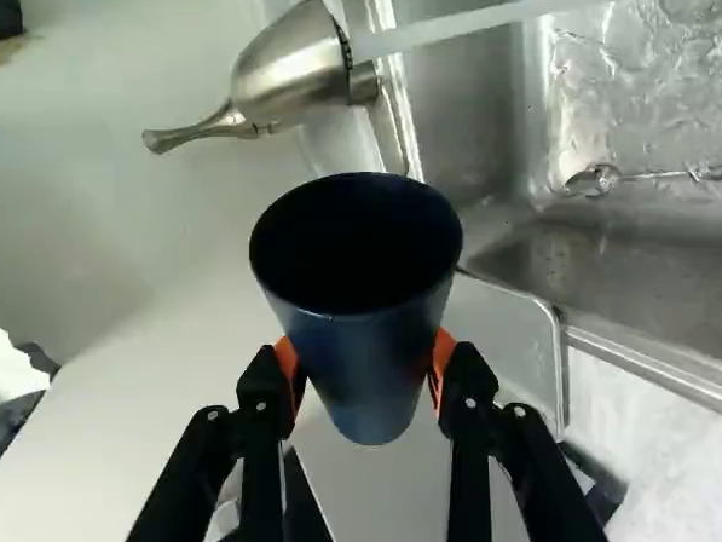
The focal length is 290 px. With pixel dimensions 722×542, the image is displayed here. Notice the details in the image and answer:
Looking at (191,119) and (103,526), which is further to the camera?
(103,526)

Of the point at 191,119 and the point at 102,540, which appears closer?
the point at 191,119

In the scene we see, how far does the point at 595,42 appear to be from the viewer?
0.343m

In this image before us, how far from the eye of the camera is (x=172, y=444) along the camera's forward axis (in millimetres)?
484

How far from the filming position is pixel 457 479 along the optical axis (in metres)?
0.093

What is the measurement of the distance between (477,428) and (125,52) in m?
0.510

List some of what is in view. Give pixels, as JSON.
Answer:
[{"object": "dark blue cup", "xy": [373, 378]}]

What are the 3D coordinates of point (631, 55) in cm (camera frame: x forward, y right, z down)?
(32.3, 31.1, -24.8)

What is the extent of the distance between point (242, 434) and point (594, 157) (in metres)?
0.512

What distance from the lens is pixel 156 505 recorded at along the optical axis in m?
0.086

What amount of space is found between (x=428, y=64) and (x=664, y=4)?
0.246 metres

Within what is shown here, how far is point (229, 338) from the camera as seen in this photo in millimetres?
487

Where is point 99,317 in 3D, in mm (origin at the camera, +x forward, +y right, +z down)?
(395, -358, 64)

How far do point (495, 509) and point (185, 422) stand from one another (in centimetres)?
48.7

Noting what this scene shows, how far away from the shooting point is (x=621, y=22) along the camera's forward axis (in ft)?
1.044

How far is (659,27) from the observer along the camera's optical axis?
0.295 meters

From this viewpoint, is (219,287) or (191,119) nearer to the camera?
(191,119)

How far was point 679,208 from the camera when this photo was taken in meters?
0.336
